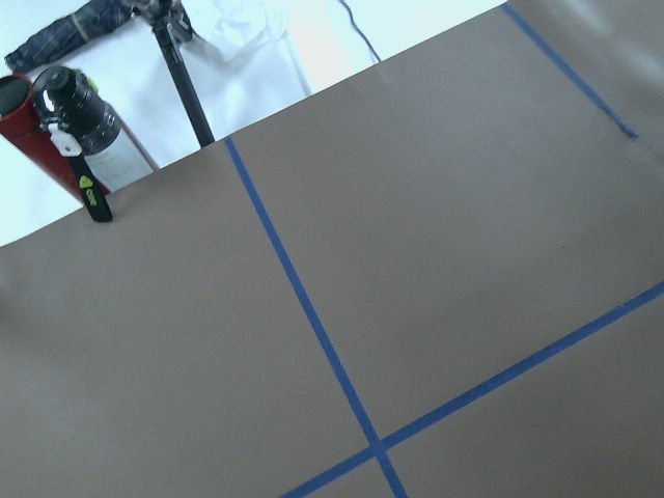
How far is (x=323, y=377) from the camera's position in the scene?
1.545 feet

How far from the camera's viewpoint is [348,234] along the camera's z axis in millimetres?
528

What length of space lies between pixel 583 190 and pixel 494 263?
0.423ft

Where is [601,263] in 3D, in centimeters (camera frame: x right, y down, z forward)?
(26.9, 1.1, 48.2)

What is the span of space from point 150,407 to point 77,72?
1.128ft

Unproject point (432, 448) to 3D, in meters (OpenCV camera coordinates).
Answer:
(0.090, 0.177, 0.435)

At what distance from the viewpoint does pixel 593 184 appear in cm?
51.6

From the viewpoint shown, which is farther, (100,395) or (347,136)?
(347,136)

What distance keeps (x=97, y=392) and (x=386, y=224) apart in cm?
34.8

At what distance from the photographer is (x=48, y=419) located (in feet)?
1.596

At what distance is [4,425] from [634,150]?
725 millimetres

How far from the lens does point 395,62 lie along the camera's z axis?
0.613m

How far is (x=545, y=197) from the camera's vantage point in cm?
51.7

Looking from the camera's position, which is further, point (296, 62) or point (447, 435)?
point (296, 62)

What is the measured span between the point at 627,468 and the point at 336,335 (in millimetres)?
278

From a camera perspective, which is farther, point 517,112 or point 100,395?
point 517,112

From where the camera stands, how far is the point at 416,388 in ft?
1.498

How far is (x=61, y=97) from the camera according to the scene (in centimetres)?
47.3

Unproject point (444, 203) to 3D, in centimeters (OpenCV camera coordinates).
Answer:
(12.3, -5.3, 52.9)

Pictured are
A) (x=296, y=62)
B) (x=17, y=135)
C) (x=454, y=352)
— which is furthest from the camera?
(x=296, y=62)

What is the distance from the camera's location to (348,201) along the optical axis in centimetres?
54.4

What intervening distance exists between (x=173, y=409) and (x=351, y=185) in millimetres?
302

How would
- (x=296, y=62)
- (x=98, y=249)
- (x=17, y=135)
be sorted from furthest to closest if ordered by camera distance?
1. (x=296, y=62)
2. (x=98, y=249)
3. (x=17, y=135)
